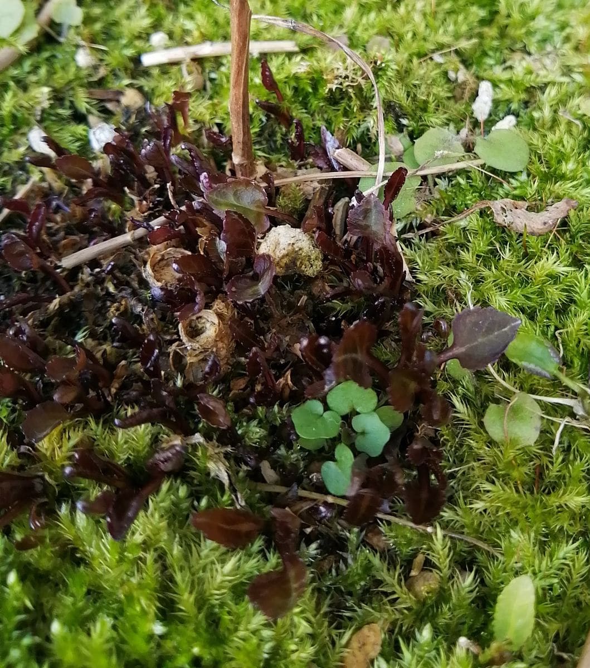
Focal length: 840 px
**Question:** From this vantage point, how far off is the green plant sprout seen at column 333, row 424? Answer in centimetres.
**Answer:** 14.3 cm

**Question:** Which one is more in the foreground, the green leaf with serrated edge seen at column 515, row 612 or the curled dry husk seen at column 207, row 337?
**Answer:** the green leaf with serrated edge

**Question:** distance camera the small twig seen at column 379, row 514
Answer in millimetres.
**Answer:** 142 mm

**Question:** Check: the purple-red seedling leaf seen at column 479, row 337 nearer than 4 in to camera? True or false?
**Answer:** false

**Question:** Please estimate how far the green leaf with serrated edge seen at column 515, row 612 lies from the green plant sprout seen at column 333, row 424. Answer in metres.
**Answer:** 0.041 m

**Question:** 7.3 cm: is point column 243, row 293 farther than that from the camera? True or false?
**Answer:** true

